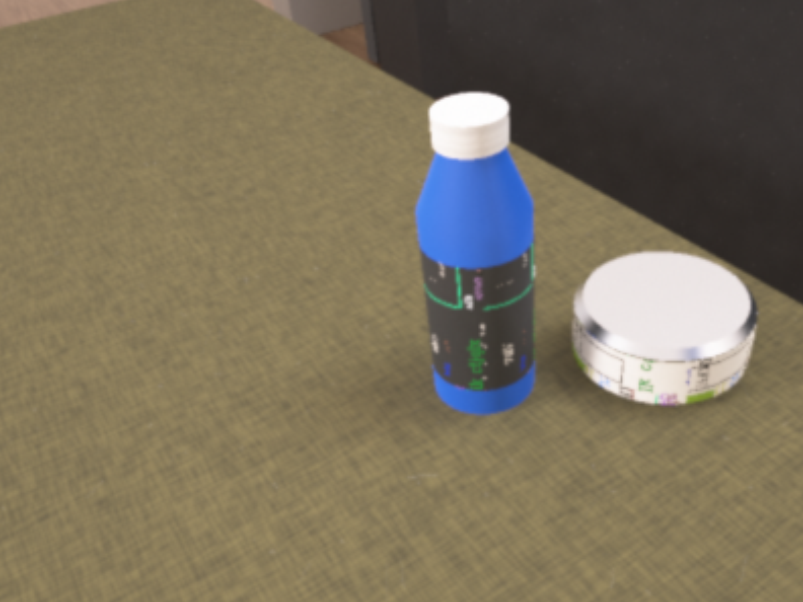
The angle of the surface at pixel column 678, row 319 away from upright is 90 degrees.
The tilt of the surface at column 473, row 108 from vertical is 90 degrees.
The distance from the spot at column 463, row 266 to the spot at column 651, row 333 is 4in.
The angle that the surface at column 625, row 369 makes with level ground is 90 degrees.
